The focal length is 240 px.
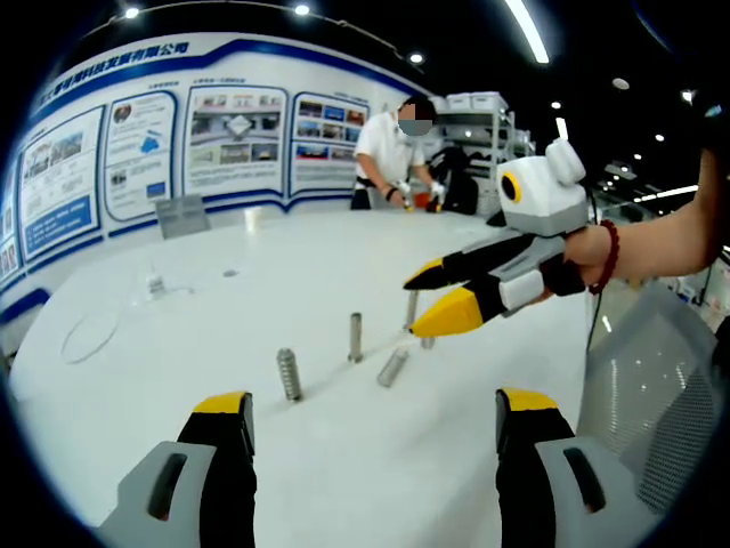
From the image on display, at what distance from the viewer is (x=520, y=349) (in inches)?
10.84

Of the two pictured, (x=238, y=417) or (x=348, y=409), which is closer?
(x=238, y=417)

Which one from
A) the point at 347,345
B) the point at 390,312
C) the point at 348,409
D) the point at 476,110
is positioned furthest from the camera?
the point at 476,110

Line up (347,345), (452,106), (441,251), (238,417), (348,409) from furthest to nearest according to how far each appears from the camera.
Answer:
(452,106) > (441,251) > (347,345) > (348,409) > (238,417)

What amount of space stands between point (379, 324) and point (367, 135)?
1332mm

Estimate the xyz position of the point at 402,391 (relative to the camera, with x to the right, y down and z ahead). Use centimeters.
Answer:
(3.0, 10.9, 21.9)

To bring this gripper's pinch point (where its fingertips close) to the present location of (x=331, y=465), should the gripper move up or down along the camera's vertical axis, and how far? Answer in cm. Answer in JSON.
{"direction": "down", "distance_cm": 8.1}

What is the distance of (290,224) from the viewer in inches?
37.11

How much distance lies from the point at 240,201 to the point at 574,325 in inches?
91.73

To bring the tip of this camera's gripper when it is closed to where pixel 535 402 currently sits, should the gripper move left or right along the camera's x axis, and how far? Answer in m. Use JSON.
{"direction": "right", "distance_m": 0.067}

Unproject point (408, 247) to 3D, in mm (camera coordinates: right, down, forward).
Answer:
(111, -97, 701)

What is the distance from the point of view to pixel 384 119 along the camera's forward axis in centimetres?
127.2

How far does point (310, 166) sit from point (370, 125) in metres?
1.14

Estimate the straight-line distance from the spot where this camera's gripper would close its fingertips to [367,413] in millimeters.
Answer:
98

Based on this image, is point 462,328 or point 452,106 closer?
point 462,328

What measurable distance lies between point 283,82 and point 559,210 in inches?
99.13

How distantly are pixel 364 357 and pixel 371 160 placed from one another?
1304 mm

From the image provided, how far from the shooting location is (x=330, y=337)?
0.967 feet

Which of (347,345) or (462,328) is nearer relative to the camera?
(462,328)

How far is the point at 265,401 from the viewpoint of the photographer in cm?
19.1

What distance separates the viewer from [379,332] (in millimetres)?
310

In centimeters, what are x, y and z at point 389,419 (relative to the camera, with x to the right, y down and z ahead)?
(1.6, 12.2, 18.7)

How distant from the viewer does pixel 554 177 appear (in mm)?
133

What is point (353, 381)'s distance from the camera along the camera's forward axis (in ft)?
0.75

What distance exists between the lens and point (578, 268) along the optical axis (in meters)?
0.16

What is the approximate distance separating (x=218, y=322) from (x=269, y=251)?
0.33 m

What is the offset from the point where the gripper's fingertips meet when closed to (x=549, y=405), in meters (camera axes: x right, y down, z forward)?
(0.071, -0.006, -0.045)
